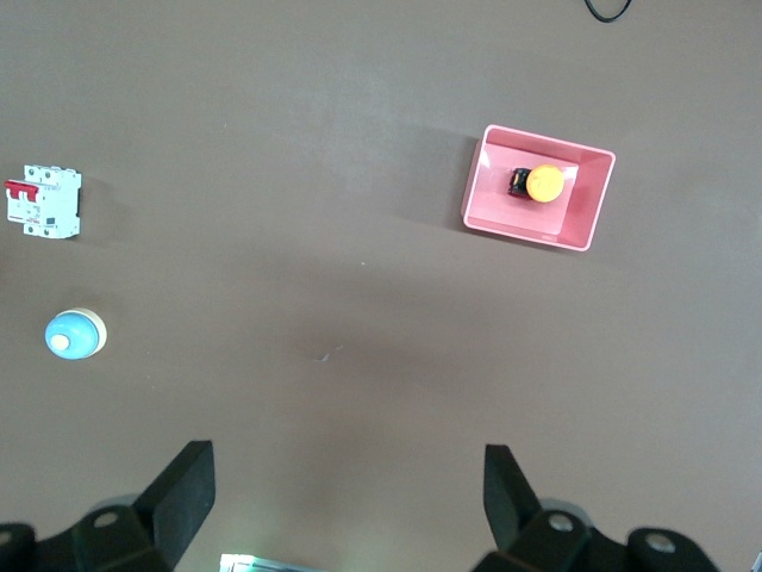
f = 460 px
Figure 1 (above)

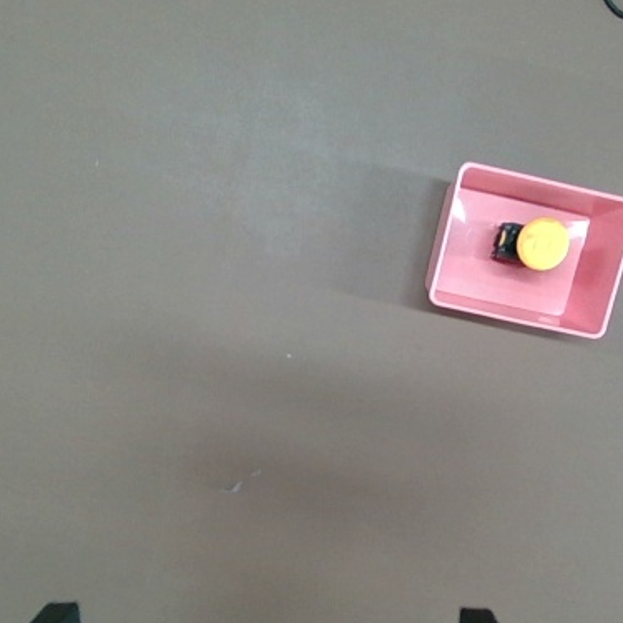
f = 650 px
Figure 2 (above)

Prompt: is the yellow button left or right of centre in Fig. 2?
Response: Right

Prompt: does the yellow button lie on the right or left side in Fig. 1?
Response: Right

